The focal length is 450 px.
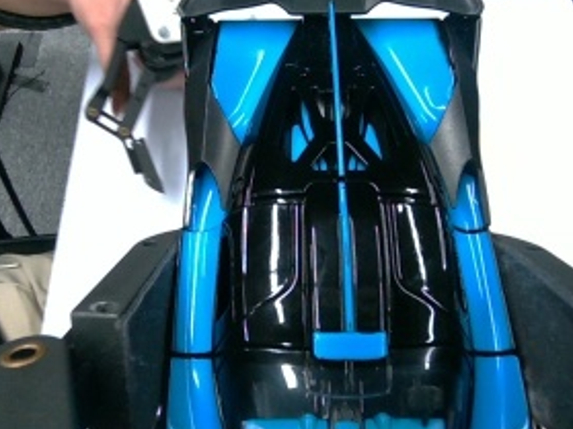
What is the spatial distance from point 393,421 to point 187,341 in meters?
0.038

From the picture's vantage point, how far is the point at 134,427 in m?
0.069

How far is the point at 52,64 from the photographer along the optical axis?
1325 millimetres

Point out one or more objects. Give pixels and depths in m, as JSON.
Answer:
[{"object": "car", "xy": [337, 235], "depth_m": 0.082}]

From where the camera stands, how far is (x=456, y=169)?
84 mm

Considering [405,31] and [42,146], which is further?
[42,146]

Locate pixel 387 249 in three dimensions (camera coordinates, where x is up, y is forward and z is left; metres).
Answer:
(-0.006, 0.082, -0.018)

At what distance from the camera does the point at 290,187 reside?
0.282 feet

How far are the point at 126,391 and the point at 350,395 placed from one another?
3.7 centimetres

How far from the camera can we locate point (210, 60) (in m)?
0.091

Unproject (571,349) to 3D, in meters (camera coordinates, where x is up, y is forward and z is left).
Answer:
(-0.021, 0.068, -0.044)

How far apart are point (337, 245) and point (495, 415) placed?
3.9 cm

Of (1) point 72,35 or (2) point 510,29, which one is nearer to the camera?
(2) point 510,29

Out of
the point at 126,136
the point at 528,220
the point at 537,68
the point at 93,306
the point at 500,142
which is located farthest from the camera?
the point at 537,68

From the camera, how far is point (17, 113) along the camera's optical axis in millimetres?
1235

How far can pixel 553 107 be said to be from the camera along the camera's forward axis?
0.414 meters

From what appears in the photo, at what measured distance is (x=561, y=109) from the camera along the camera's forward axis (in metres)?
0.412
